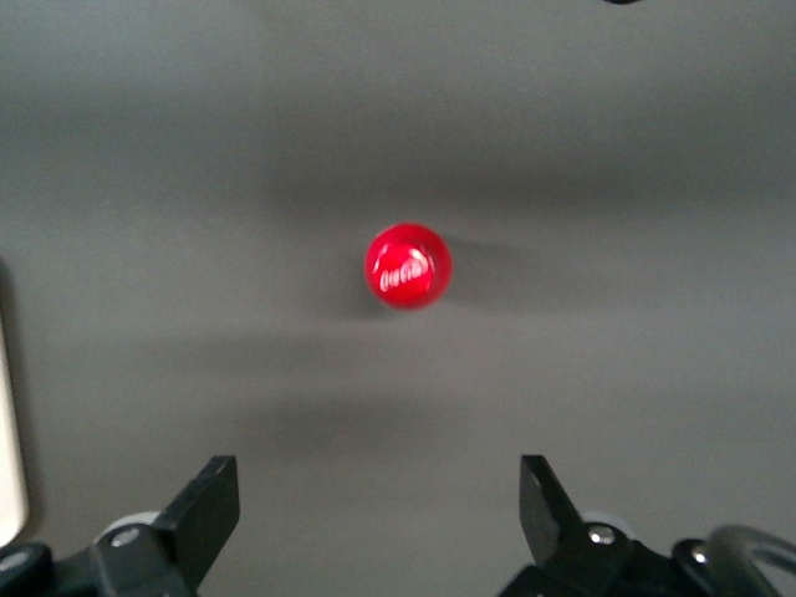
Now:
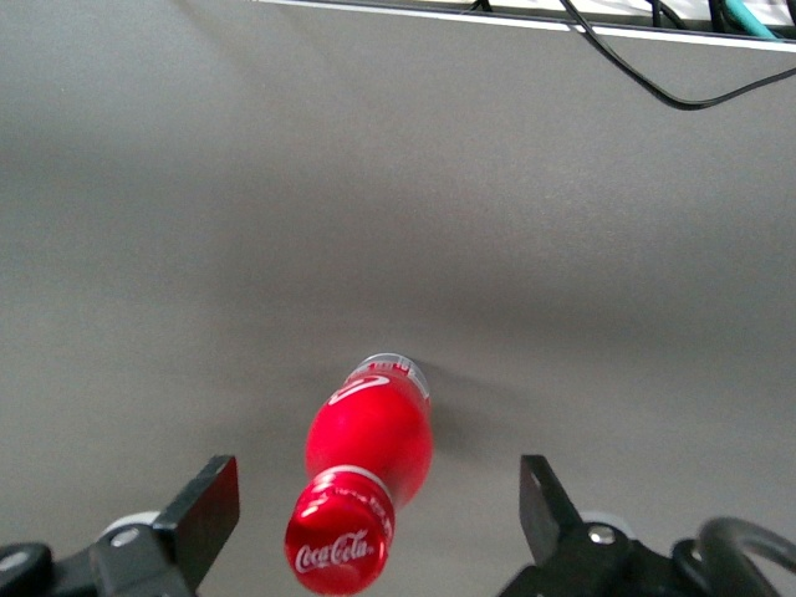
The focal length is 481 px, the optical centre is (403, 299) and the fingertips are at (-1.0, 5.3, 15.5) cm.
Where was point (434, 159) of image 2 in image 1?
[426, 71]
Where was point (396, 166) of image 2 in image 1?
[396, 80]
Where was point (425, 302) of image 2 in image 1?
[436, 187]
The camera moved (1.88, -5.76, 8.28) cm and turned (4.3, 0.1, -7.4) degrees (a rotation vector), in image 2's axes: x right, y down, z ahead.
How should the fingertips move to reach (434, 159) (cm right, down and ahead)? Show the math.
Same point in image 1: (426, 71)
Lens distortion: small
Corrected for the turn = (426, 71) rotated by (-4.3, -0.1, 7.4) degrees = (450, 118)
Disparity in y = 118 - 159 = -41 px
Pixels from centre = 118 - 299 = -181 px
Depth = (focal length · move down - pixels from centre · move ahead) / disparity = (481 · (-5.76) - (-181) · 8.28) / (-41) = (-2770.56 - (-1498.68)) / (-41) = -1271.88 / (-41) = 31.0 cm
Right of the camera = (x - centre x) · depth / focal length = (434 - 403) · 31.0 / 481 = 2.0 cm
Down from the camera = (y - centre y) · depth / focal length = (159 - 299) · 31.0 / 481 = -9.0 cm
Offset = (right, down, depth) - fingertips = (2.0, -9.0, 31.0) - (-1.0, 5.3, 15.5) = (3.0, -14.3, 15.5) cm
Would the fingertips close on that exact spot? no
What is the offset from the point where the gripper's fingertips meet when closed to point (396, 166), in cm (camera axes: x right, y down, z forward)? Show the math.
Same point in image 1: (396, 80)
Lens distortion: small
Corrected for the turn = (396, 80) rotated by (-4.3, -0.1, 7.4) degrees = (421, 123)
Disparity in y = 123 - 166 = -43 px
Pixels from centre = 123 - 299 = -176 px
Depth = (focal length · move down - pixels from centre · move ahead) / disparity = (481 · (-5.76) - (-176) · 8.28) / (-43) = (-2770.56 - (-1457.28)) / (-43) = -1313.28 / (-43) = 30.5 cm
Right of the camera = (x - centre x) · depth / focal length = (396 - 403) · 30.5 / 481 = -0.4 cm
Down from the camera = (y - centre y) · depth / focal length = (166 - 299) · 30.5 / 481 = -8.4 cm
Offset = (right, down, depth) - fingertips = (-0.4, -8.4, 30.5) - (-1.0, 5.3, 15.5) = (0.6, -13.7, 15.0) cm
Would the fingertips close on that exact spot? no
